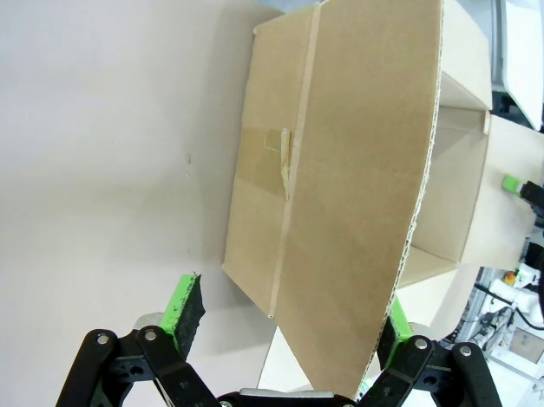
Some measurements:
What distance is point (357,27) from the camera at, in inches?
The depth is 6 in.
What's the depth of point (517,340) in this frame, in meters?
Around 1.64 m.
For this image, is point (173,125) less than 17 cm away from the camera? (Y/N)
N
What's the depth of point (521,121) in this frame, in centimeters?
It's roughly 203 cm from the lens.
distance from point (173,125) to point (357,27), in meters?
The distance is about 0.18 m.
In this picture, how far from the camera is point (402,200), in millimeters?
The camera is 118 mm from point (402,200).
